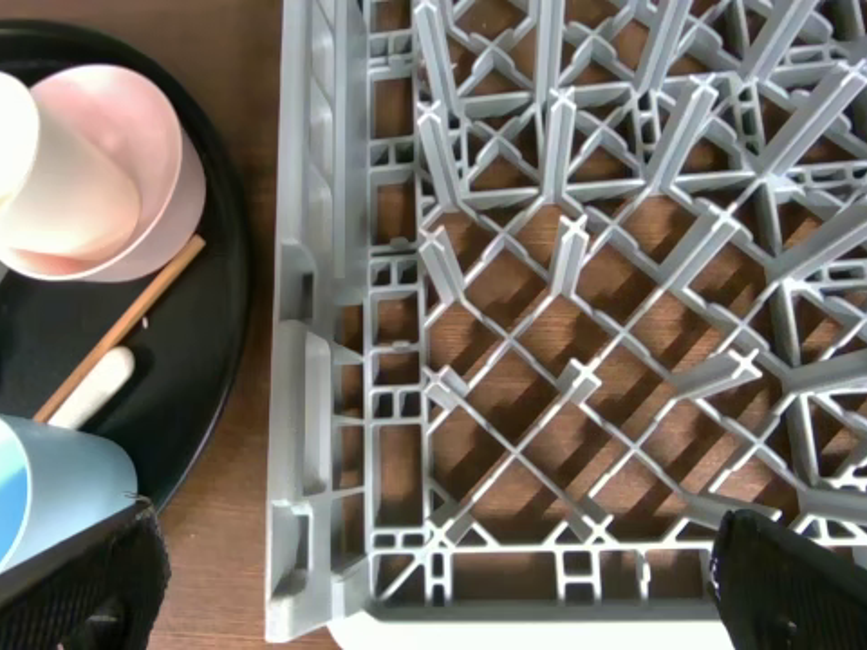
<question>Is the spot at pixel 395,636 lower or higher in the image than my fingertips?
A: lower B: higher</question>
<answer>A</answer>
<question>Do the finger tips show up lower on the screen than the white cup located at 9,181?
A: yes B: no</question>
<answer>A</answer>
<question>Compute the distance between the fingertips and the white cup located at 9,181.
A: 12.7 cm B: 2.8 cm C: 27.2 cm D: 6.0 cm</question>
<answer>C</answer>
